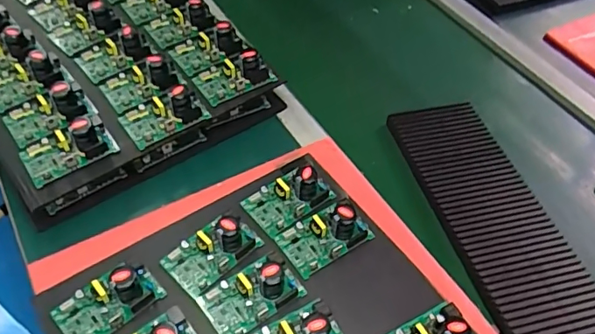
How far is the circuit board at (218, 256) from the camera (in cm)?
63.9
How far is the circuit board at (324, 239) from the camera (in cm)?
66.1
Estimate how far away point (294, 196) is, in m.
0.675
